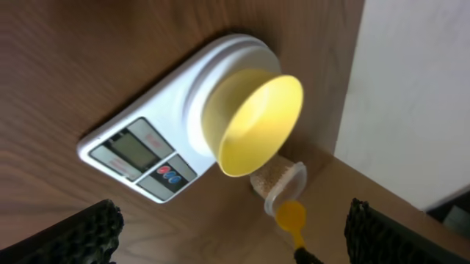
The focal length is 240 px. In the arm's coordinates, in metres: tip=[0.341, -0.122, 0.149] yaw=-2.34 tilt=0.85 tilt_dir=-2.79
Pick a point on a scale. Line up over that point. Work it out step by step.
Scale: at (147, 147)
Going straight down, the gripper lands at: (80, 68)
Offset right in the picture ≈ 0.018 m
Offset up in the picture ≈ -0.087 m
Picture right, in the arm's axes = (cos(yaw), sin(yaw)) = (cos(-2.34), sin(-2.34)) = (-0.696, -0.718)
Picture up, in the arm's axes = (-sin(yaw), cos(yaw)) = (0.718, -0.696)
Move = offset right × picture right + offset up × picture up = 0.018 × (-0.696, -0.718) + (-0.087) × (0.718, -0.696) = (-0.075, 0.048) m
Target = tip + move = (0.341, -0.122) + (-0.075, 0.048) = (0.266, -0.074) m
Length of the move = √((-0.075)² + 0.048²) = 0.089 m
Lined up before moving (within 0.02 m)? 0.089 ≥ 0.02, so no
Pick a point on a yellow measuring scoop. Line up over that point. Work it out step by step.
Yellow measuring scoop: at (291, 213)
Going straight down, the gripper lands at: (80, 68)
Offset right in the picture ≈ 0.218 m
Offset up in the picture ≈ -0.385 m
Picture right, in the arm's axes = (cos(yaw), sin(yaw)) = (cos(-2.34), sin(-2.34)) = (-0.696, -0.718)
Picture up, in the arm's axes = (-sin(yaw), cos(yaw)) = (0.718, -0.696)
Move = offset right × picture right + offset up × picture up = 0.218 × (-0.696, -0.718) + (-0.385) × (0.718, -0.696) = (-0.428, 0.111) m
Target = tip + move = (0.341, -0.122) + (-0.428, 0.111) = (-0.087, -0.011) m
Length of the move = √((-0.428)² + 0.111²) = 0.442 m
Lined up before moving (within 0.02 m)? 0.442 ≥ 0.02, so no
